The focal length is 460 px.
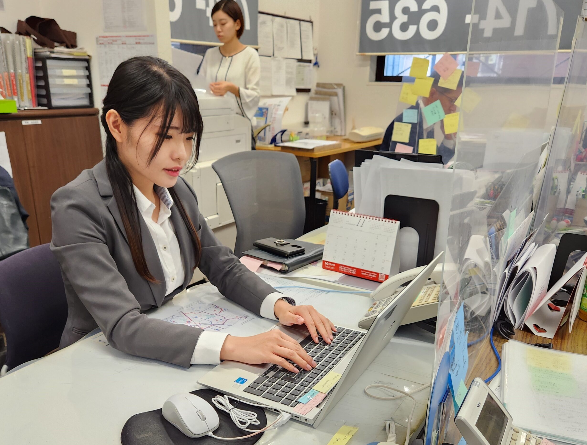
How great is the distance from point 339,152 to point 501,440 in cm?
345

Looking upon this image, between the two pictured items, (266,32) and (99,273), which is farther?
(266,32)

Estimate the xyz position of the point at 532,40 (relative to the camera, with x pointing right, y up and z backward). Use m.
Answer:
(0.58, 0.45, -1.13)

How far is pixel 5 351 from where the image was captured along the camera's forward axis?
6.95ft

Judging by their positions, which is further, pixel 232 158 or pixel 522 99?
pixel 232 158

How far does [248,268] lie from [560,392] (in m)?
0.90

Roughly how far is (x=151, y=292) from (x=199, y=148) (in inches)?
15.7

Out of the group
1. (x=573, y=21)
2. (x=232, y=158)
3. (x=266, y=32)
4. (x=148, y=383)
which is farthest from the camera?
(x=266, y=32)

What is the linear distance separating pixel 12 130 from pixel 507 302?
7.75 ft

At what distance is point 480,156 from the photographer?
0.87m

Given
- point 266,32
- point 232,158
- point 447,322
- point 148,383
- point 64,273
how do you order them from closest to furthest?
1. point 447,322
2. point 148,383
3. point 64,273
4. point 232,158
5. point 266,32

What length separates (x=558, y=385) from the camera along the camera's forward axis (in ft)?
3.09

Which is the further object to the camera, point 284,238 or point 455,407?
point 284,238

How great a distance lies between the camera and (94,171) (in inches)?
44.6

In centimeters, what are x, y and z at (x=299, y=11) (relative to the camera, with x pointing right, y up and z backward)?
(6, 201, -442)

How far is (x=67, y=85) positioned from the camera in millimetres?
2615

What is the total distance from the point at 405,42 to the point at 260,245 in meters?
3.41

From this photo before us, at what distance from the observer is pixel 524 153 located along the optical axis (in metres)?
1.24

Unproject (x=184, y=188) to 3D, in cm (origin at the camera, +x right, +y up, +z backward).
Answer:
(-32, 10, -136)

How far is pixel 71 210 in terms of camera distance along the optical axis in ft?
3.41

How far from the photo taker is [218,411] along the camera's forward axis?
81 centimetres

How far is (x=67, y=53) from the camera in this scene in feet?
8.45

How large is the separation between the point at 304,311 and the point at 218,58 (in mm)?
2629
